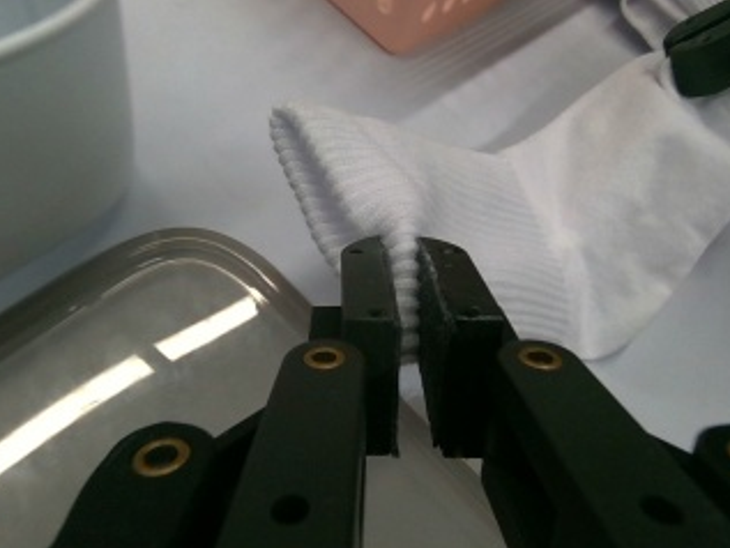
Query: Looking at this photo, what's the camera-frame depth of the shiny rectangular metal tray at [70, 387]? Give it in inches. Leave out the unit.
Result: 5.2
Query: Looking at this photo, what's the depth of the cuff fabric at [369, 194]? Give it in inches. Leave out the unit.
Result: 4.8
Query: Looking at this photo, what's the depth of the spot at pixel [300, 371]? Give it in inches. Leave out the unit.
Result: 2.7
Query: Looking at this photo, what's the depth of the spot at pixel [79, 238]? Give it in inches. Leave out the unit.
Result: 6.0
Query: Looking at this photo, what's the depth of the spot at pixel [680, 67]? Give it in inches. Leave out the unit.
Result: 7.6
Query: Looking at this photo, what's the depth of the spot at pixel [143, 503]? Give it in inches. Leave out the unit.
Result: 2.0
